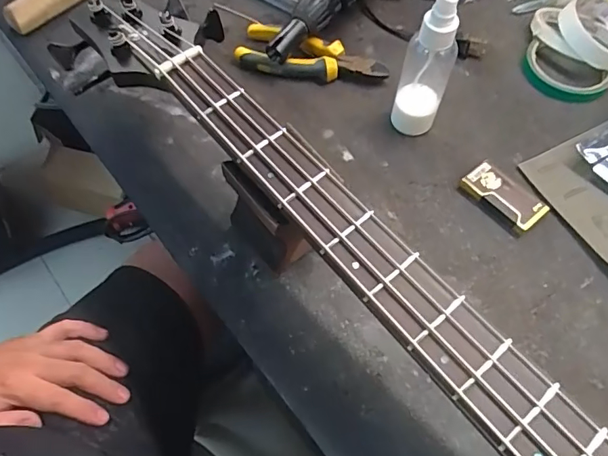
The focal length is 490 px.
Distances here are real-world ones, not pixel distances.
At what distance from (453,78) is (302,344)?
312mm

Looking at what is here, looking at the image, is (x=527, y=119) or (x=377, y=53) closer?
(x=527, y=119)

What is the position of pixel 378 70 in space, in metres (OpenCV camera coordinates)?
(0.075, -0.159, 0.492)

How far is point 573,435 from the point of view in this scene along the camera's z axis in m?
0.254

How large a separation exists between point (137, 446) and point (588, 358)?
42.5 cm

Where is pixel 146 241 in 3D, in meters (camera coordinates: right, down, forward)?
(-0.391, 0.034, 1.211)

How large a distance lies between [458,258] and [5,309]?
3.915ft

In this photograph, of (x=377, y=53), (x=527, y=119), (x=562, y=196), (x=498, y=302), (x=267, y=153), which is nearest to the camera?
(x=267, y=153)

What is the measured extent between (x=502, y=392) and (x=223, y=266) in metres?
0.229

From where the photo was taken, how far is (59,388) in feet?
1.579

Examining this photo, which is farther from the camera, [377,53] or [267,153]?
[377,53]

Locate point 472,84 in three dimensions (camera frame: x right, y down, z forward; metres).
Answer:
(0.173, -0.148, 0.501)

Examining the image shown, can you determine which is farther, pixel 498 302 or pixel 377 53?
pixel 377 53

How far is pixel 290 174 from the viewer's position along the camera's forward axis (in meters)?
0.317

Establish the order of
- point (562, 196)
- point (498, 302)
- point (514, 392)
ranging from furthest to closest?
point (562, 196), point (498, 302), point (514, 392)

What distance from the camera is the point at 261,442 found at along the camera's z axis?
41.64 inches

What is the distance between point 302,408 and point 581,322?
0.739ft

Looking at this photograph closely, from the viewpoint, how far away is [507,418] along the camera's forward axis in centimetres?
25.8

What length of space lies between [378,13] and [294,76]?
0.427ft

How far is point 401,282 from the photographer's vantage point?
0.288 metres

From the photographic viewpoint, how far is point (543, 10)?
0.535 m

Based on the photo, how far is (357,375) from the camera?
14.16 inches

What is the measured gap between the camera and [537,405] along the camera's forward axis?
0.259 metres
